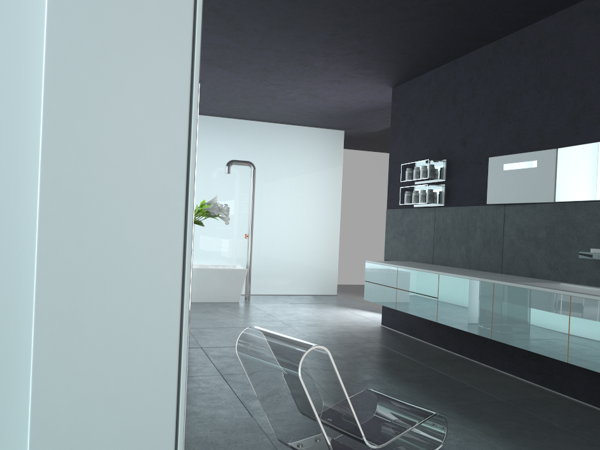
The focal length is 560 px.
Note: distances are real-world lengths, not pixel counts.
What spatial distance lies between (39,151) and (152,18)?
1.53ft

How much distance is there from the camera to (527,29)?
241 inches

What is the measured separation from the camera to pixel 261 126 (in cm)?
1228

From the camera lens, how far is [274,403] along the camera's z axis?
3.34 m

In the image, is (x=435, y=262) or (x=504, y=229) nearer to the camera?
(x=504, y=229)

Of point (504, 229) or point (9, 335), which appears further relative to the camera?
point (504, 229)

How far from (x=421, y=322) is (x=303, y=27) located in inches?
166

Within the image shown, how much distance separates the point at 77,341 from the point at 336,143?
459 inches

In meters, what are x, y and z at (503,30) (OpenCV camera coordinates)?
(2.26, -2.16, 6.28)

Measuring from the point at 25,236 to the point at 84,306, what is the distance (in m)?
0.30

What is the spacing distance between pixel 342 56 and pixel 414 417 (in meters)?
5.23

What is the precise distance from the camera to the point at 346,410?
3189mm

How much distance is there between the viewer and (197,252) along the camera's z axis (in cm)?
1185

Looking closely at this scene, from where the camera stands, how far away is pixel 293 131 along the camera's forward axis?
41.0 ft

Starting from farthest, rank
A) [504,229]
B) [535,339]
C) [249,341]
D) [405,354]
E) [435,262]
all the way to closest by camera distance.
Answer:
[435,262] → [405,354] → [504,229] → [535,339] → [249,341]

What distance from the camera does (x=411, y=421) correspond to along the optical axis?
3.53 metres

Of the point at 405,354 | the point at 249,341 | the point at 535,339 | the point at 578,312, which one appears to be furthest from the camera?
the point at 405,354

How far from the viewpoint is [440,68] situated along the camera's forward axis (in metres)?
7.72

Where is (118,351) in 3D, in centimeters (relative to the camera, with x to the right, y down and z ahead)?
(-49, 34, 151)

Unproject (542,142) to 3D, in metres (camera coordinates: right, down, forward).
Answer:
(2.50, -0.86, 5.82)

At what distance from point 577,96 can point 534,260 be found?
1.66 metres

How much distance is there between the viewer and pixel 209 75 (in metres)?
8.73

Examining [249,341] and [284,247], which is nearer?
[249,341]
